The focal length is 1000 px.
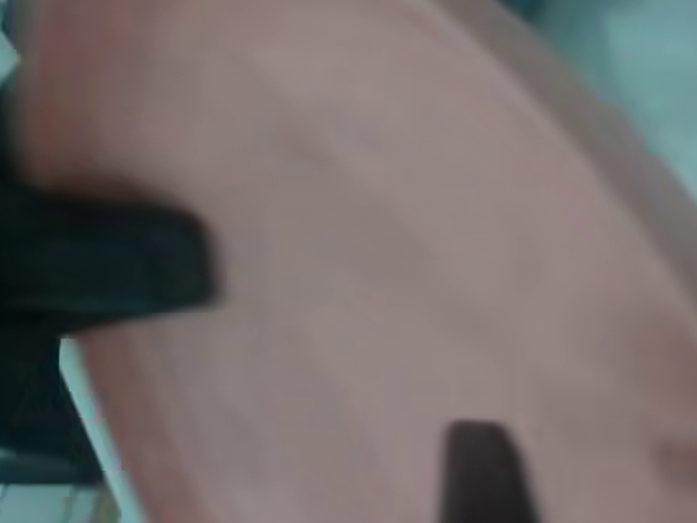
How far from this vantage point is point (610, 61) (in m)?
0.37

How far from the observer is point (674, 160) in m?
0.34

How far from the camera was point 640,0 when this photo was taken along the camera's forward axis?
0.36 m

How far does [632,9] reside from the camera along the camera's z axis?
36.2cm
